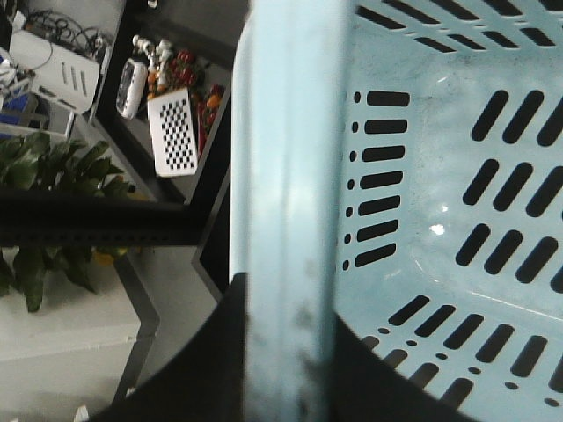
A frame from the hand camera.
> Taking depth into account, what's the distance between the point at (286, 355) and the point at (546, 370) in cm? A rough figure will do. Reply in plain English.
Best guess: 22 centimeters.
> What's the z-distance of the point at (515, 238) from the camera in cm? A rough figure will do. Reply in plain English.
I'd estimate 27 centimeters.
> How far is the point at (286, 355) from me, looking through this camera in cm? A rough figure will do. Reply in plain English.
I'd say 7 centimeters.
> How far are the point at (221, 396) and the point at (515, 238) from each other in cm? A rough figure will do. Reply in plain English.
Looks like 25 centimeters.
